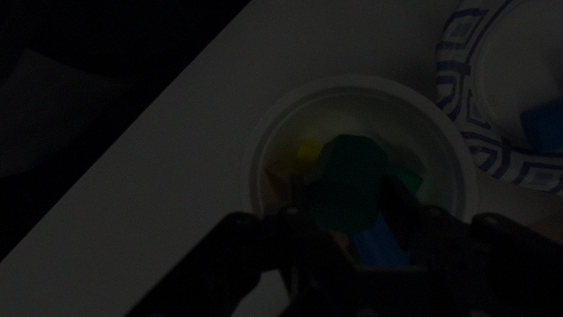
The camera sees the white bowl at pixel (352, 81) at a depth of 20.3cm.
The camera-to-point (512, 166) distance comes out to 20.5cm.
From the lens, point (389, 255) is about 22.4cm away.
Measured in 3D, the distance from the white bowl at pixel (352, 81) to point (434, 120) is 5.7cm.
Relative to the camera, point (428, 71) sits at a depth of 24.0cm.
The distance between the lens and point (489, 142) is 21.4cm.
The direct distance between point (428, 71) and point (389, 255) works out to 13.8cm.
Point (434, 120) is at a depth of 20.1cm.
